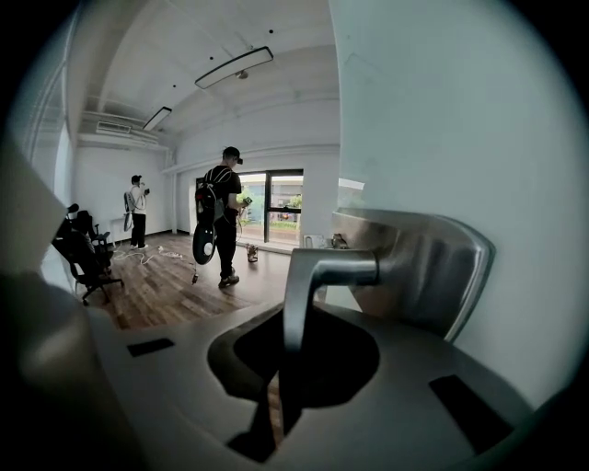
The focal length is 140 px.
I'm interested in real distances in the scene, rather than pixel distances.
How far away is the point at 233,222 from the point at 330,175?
188.7 cm

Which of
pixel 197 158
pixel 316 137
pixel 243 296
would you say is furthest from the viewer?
pixel 197 158

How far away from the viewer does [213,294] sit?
56.38 inches

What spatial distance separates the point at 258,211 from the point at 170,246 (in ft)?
7.792

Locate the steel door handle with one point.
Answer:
[336,269]

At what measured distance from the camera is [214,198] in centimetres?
128.6

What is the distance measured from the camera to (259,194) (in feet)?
10.362

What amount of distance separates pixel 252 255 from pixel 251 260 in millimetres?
103

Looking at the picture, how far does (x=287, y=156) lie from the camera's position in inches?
102.47

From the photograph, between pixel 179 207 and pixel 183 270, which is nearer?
pixel 183 270

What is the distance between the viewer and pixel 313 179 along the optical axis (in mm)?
2541

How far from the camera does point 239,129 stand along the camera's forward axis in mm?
2540

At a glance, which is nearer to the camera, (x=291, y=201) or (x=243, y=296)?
(x=243, y=296)

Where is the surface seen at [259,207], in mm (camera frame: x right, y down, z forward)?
(-845, -625, 3230)

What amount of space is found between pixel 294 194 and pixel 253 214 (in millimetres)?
1162

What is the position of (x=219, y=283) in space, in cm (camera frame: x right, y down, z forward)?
(-97.5, 64.7, 160.1)

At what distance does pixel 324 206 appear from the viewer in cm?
258.8

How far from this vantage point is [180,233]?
3874 millimetres
